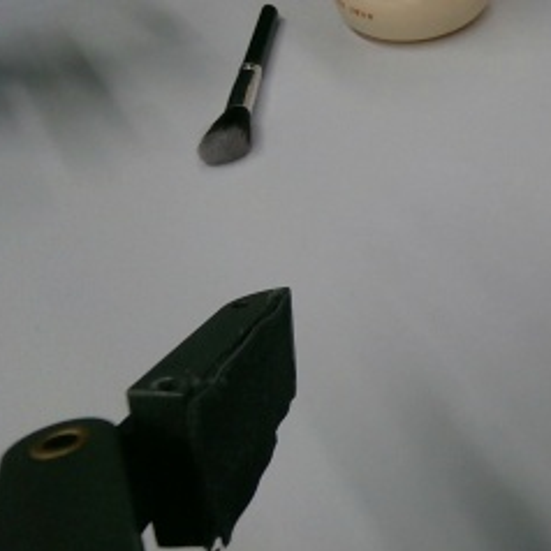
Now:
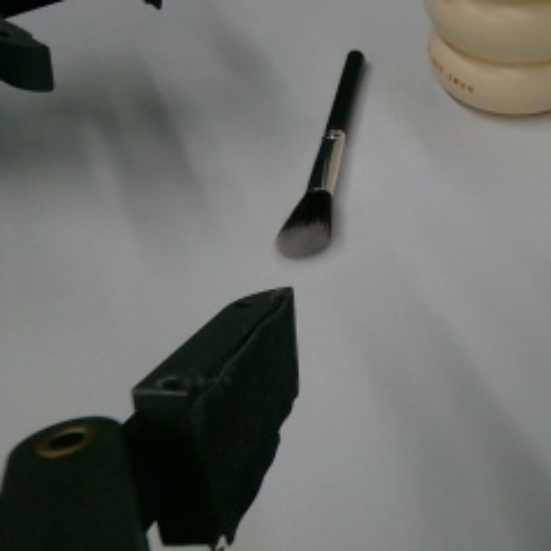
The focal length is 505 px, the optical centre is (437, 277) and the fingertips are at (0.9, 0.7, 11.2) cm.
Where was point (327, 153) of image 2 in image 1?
[245, 82]
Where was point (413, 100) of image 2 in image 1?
[323, 39]
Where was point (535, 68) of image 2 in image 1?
out of view
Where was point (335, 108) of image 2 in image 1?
[251, 48]
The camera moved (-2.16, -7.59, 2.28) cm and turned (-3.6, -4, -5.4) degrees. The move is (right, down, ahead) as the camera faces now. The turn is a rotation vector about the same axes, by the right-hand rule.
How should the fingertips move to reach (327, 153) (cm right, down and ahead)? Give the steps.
In image 1: (245, 82)
Lens distortion: small
With the camera's turn undone = (245, 82) rotated by (3.6, 4, 5.4) degrees = (300, 34)
Disparity in y = 34 - 153 = -119 px
Pixels from centre = 34 - 277 = -243 px
Depth = (focal length * move down - pixels from centre * move ahead) / disparity = (505 * (-7.59) - (-243) * 2.28) / (-119) = (-3832.95 - (-554.04)) / (-119) = -3278.91 / (-119) = 27.6 cm
Right of the camera = (x - centre x) * depth / focal length = (327 - 437) * 27.6 / 505 = -6.0 cm
Down from the camera = (y - centre y) * depth / focal length = (153 - 277) * 27.6 / 505 = -6.8 cm
From the fingertips = (right, down, depth) - fingertips = (-6.0, -6.8, 27.6) - (0.9, 0.7, 11.2) = (-6.9, -7.5, 16.4) cm
Is that point where the fingertips would close? no
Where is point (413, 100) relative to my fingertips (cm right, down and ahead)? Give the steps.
In image 1: (323, 39)
Lens distortion: small
With the camera's turn undone = (323, 39) rotated by (3.6, 4, 5.4) degrees = (381, -6)
Disparity in y = -6 - 100 = -106 px
Pixels from centre = -6 - 277 = -283 px
Depth = (focal length * move down - pixels from centre * move ahead) / disparity = (505 * (-7.59) - (-283) * 2.28) / (-106) = (-3832.95 - (-645.24)) / (-106) = -3187.71 / (-106) = 30.1 cm
Right of the camera = (x - centre x) * depth / focal length = (413 - 437) * 30.1 / 505 = -1.4 cm
Down from the camera = (y - centre y) * depth / focal length = (100 - 277) * 30.1 / 505 = -10.5 cm
From the fingertips = (right, down, depth) - fingertips = (-1.4, -10.5, 30.1) - (0.9, 0.7, 11.2) = (-2.3, -11.2, 18.9) cm
Is that point where the fingertips would close? no
